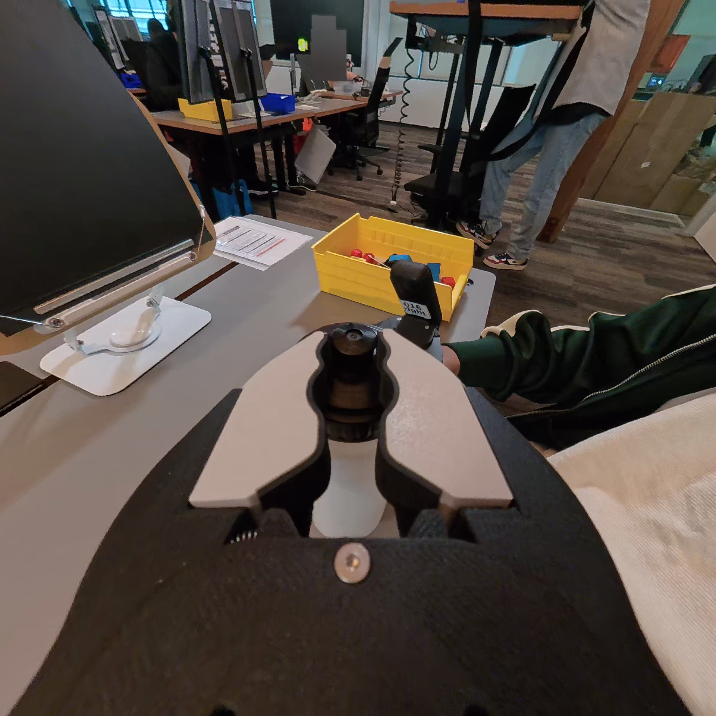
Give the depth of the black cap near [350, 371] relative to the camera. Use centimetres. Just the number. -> 13.2
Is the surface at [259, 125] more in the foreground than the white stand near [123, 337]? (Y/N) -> N
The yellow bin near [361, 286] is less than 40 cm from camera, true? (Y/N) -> N
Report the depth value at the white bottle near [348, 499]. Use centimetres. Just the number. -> 35.7
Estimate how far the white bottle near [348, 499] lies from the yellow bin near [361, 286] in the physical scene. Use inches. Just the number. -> 15.6
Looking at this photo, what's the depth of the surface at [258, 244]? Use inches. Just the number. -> 31.5
